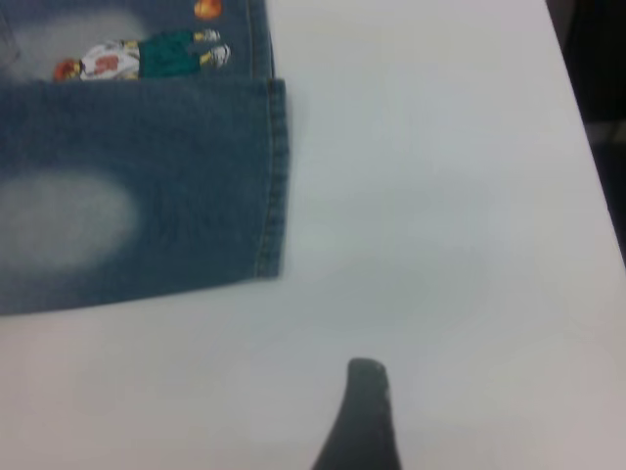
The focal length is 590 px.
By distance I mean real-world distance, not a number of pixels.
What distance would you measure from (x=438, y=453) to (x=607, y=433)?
0.353 ft

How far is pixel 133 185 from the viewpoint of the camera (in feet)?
1.638

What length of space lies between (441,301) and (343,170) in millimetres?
136

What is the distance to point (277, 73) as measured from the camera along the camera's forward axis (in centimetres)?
54.9

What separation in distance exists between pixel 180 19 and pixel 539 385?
46.6 cm

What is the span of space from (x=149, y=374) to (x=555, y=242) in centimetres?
31.2

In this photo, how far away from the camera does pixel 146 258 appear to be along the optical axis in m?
0.468

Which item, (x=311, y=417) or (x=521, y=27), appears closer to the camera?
(x=311, y=417)

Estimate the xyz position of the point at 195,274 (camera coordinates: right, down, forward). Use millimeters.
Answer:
(-87, 26, 458)

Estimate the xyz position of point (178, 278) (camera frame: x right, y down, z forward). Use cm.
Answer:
(-9.9, 2.9, 45.8)

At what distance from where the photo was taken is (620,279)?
426 millimetres

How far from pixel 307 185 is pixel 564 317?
0.709 ft

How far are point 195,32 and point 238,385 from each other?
351 millimetres

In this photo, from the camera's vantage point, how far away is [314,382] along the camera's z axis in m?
0.413

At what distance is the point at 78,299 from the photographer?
18.13 inches

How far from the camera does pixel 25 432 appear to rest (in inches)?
16.64

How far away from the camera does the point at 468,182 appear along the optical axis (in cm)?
47.4

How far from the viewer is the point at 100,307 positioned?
458 millimetres

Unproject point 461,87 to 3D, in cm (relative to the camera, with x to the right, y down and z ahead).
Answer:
(13.3, -13.2, 51.9)
